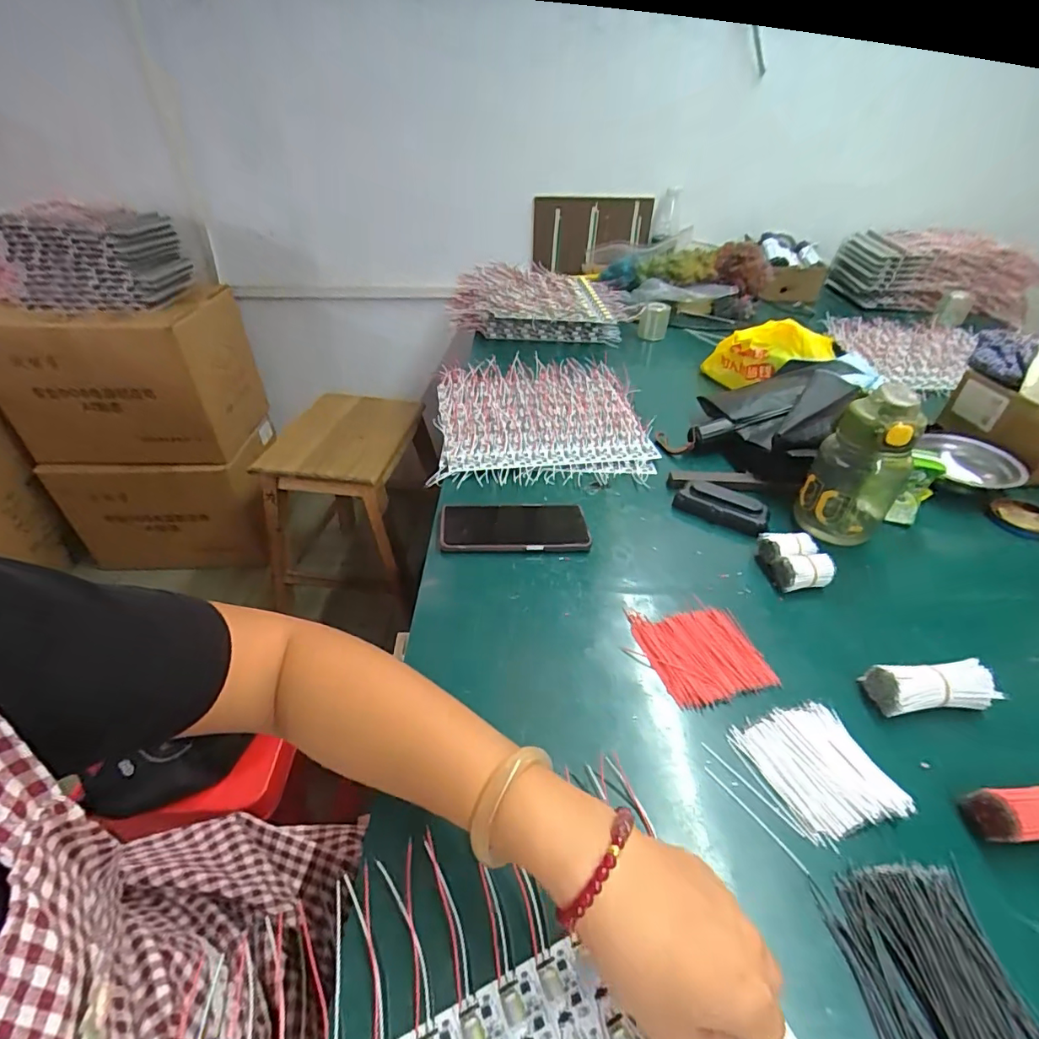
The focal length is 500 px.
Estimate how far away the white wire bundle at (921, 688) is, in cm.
41.6
